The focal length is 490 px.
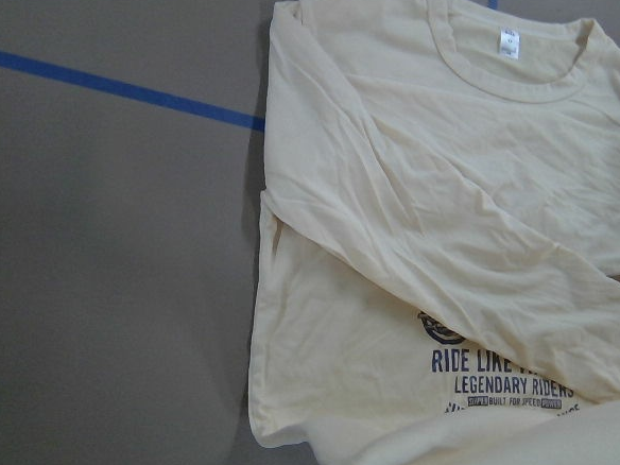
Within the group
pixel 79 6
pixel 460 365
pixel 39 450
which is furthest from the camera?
pixel 460 365

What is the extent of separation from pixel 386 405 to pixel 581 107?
32.3 cm

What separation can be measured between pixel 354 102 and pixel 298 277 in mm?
142

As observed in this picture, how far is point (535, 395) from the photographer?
39.2 cm

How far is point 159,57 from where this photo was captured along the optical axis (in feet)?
1.145

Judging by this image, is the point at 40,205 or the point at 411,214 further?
the point at 411,214

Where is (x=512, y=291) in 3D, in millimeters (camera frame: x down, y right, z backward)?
(48, 166, -401)

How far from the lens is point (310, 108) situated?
14.71 inches

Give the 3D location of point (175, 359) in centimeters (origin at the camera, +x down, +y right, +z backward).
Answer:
(8.2, -8.7, -32.1)

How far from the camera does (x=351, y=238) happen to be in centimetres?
36.4

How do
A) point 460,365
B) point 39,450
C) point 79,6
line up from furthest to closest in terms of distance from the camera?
point 460,365 → point 79,6 → point 39,450

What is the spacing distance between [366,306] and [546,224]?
17.7cm

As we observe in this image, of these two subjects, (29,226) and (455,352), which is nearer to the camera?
(29,226)

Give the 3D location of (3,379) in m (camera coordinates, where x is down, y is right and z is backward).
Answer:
(0.087, -0.181, -0.292)

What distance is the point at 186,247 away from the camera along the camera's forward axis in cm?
33.5

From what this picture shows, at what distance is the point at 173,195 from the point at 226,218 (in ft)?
0.126

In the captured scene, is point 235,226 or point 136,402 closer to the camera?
point 136,402

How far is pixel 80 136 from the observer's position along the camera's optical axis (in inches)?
12.81

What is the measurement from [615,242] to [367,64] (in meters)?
0.273

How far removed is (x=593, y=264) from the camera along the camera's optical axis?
420 mm

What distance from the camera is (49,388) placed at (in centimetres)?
29.8

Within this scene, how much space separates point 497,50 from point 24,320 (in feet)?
1.384

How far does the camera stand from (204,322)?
33.0 cm
